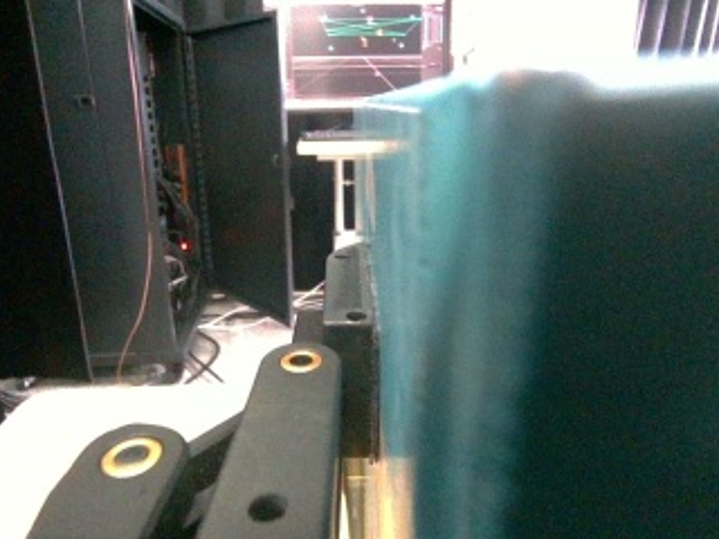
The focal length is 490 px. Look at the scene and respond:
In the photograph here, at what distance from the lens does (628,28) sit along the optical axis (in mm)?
1810

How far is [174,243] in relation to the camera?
5.721 feet

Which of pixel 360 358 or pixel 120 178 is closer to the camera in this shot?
pixel 360 358

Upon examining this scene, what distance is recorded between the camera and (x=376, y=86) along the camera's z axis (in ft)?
5.790

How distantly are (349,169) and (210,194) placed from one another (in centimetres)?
56.7

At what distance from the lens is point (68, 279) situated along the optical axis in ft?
4.221

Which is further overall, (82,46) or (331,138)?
(331,138)

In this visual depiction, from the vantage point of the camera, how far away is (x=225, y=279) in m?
1.957

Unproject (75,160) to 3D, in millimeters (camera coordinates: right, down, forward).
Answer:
(-732, -280, 1232)

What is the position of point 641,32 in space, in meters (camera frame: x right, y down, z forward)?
(1.098, -0.924, 1.913)

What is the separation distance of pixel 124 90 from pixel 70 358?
747 millimetres

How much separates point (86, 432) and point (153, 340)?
43.39 inches

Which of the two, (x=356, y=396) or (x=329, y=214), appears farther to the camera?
(x=329, y=214)

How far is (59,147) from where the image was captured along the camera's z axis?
1218mm

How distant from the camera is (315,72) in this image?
1.725 m

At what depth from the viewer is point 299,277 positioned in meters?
2.004

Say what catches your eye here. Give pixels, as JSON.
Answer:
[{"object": "blurry teal slab", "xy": [603, 313]}]

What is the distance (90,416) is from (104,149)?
102.0 centimetres
